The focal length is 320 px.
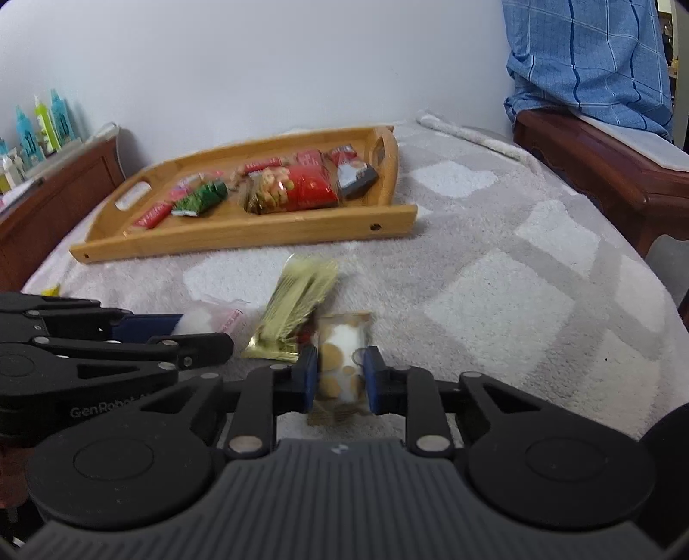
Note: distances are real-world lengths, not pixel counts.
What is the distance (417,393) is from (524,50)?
676mm

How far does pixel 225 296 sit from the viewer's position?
22.8 centimetres

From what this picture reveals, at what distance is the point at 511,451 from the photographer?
5.0 cm

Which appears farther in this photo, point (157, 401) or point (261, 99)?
point (261, 99)

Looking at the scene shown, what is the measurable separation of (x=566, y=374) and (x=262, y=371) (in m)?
0.171

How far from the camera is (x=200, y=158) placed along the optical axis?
0.459 metres

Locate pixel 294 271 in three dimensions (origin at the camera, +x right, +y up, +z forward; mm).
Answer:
(-31, 2, 213)

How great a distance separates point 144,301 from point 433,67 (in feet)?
2.200

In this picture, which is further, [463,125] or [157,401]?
[463,125]

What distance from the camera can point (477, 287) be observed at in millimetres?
205

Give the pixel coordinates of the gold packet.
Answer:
(297,310)

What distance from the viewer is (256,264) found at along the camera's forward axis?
24.9 centimetres

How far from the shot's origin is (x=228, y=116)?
0.652 metres

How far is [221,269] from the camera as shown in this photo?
252mm

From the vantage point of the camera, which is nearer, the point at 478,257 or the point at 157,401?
the point at 157,401

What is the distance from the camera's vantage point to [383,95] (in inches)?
24.12

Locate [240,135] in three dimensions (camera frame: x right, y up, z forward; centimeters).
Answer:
(-23.8, 32.8, 68.2)

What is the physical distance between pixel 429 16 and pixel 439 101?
199mm
